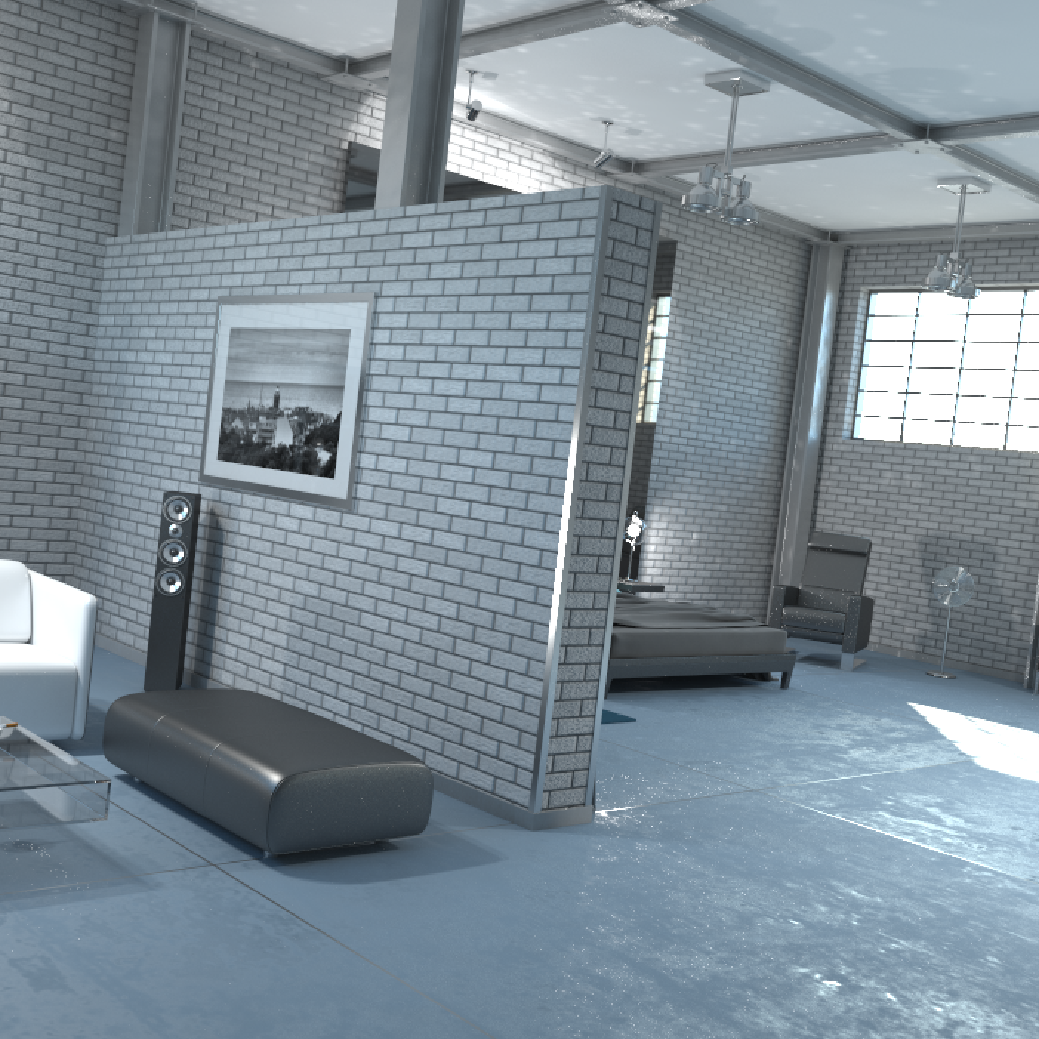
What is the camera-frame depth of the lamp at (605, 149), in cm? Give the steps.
Opposite edges: (611, 120), (599, 169)
Actual span across the line of sight ≈ 38.1 cm
Span in the image = √((611 − 599)² + (169 − 120)²) = 50 px
Focal length ≈ 1310 px
Distance from the camera = focal length × actual span / span in the image = 1310 × 38.1 / 50 = 998.2 cm
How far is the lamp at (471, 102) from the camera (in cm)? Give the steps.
Opposite edges: (474, 69), (474, 122)
Actual span across the line of sight ≈ 35.9 cm
Span in the image = 122 − 69 = 53 px
Distance from the camera = focal length × actual span / span in the image = 1310 × 35.9 / 53 = 887.3 cm
